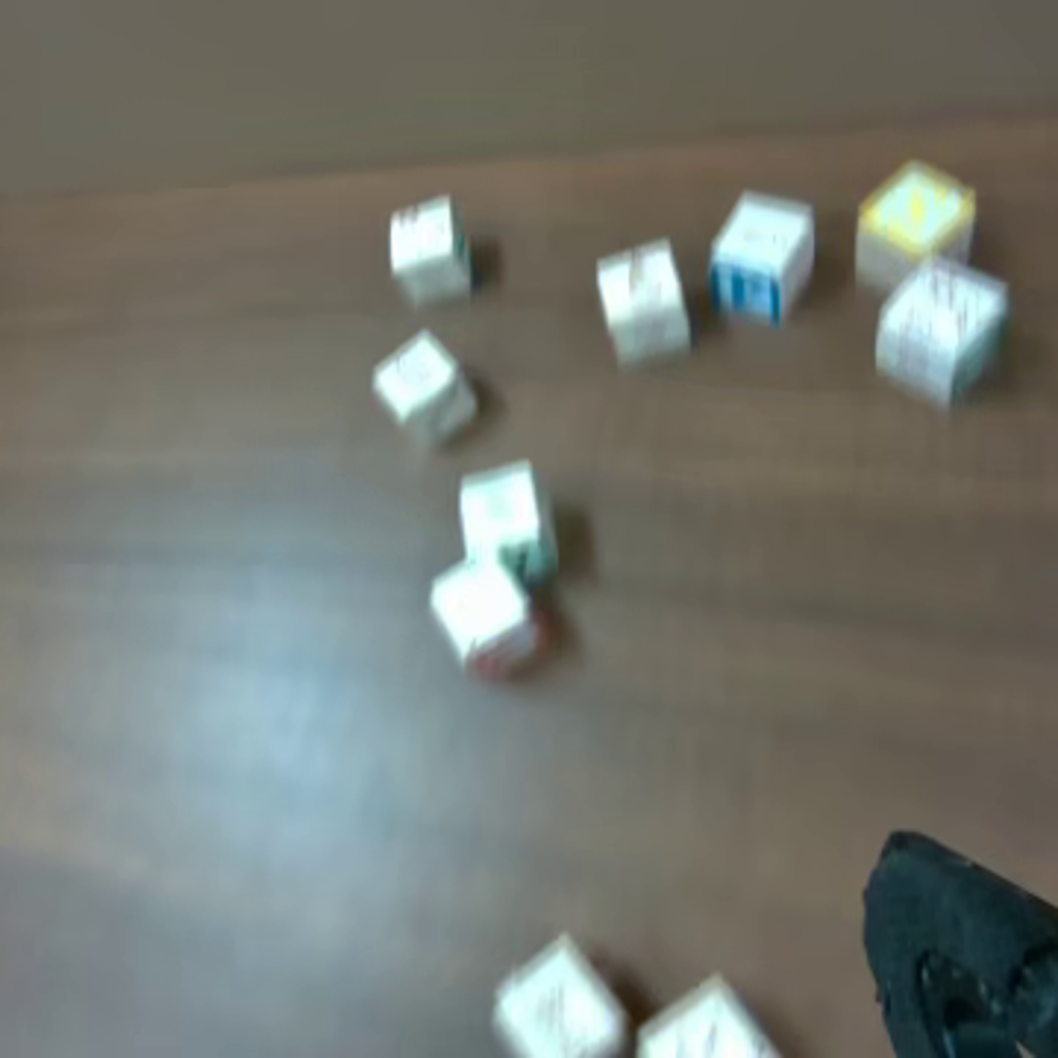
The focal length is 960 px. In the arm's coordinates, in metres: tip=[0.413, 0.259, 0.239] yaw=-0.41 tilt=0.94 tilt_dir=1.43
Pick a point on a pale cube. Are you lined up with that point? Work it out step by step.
Pale cube: at (642, 295)
Where the gripper would land if lowered straight down: (677, 968)
Offset right in the picture: about 0.018 m (as if seen from straight overhead; perspective puts the point's pixel left of the landing spot)
Offset up in the picture: about 0.247 m
Picture right, in the arm's axes = (cos(yaw), sin(yaw)) = (cos(-0.41), sin(-0.41)) = (0.917, -0.399)
Picture up, in the arm's axes = (-sin(yaw), cos(yaw)) = (0.399, 0.917)
Move = offset right * picture right + offset up * picture up = 0.018 * (0.917, -0.399) + 0.247 * (0.399, 0.917) = (0.115, 0.219) m
Goal = tip + move = (0.413, 0.259) + (0.115, 0.219) = (0.528, 0.478) m
Length of the move = sqrt(0.115^2 + 0.219^2) = 0.247 m
Lined up (within 0.02 m)? 0.247 >= 0.02, so no
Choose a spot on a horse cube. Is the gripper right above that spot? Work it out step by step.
Horse cube: at (433, 268)
Where the gripper would land if lowered straight down: (677, 968)
Offset right in the picture: about -0.074 m
Offset up in the picture: about 0.296 m
Picture right, in the arm's axes = (cos(yaw), sin(yaw)) = (cos(-0.41), sin(-0.41)) = (0.917, -0.399)
Picture up, in the arm's axes = (-sin(yaw), cos(yaw)) = (0.399, 0.917)
Move = offset right * picture right + offset up * picture up = -0.074 * (0.917, -0.399) + 0.296 * (0.399, 0.917) = (0.050, 0.301) m
Goal = tip + move = (0.413, 0.259) + (0.050, 0.301) = (0.463, 0.560) m
Length of the move = sqrt(0.050^2 + 0.301^2) = 0.305 m
Lined up (within 0.02 m)? 0.305 >= 0.02, so no
